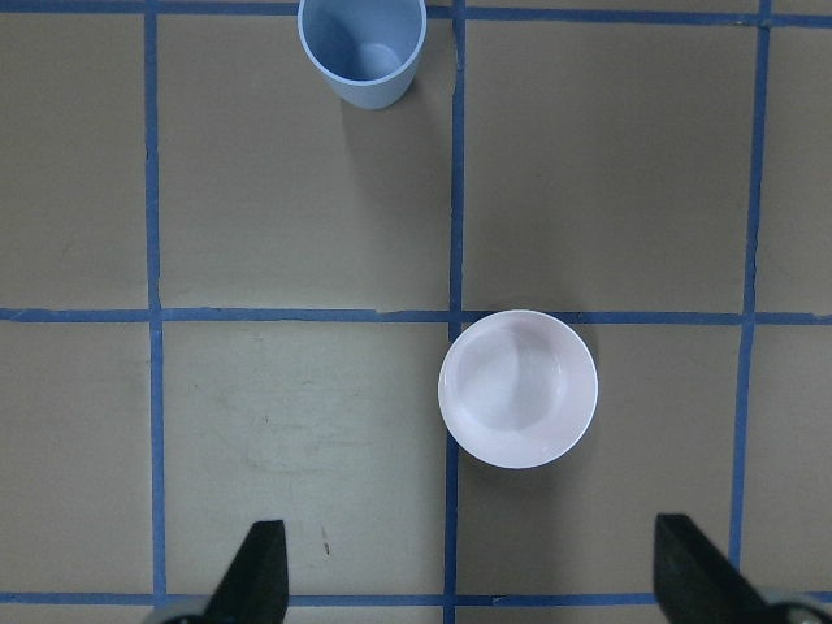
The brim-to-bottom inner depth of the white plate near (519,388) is 41 millimeters.
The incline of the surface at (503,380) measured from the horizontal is 1 deg.
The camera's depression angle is 86 deg.
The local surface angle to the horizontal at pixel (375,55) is 11 deg.
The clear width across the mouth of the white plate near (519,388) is 108 millimeters.
